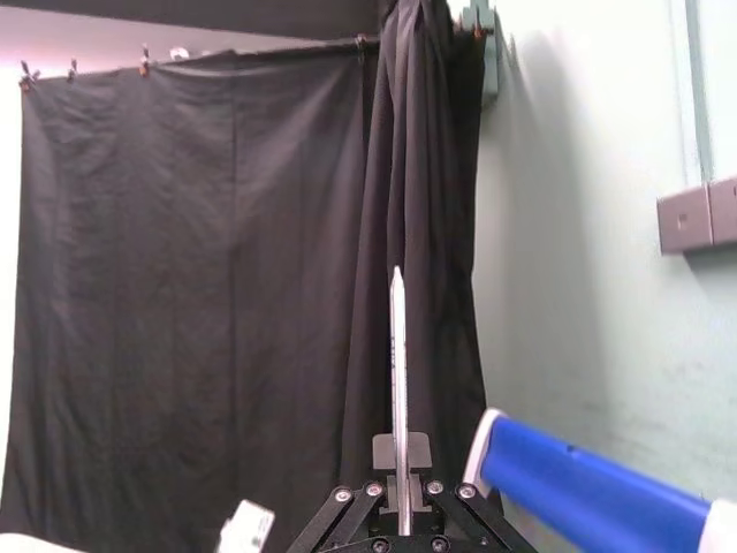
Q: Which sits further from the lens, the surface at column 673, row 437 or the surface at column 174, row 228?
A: the surface at column 174, row 228
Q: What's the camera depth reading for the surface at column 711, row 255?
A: 66cm
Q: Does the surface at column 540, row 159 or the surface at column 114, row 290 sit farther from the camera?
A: the surface at column 114, row 290
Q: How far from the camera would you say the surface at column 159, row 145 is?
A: 134cm
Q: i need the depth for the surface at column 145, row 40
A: 259cm
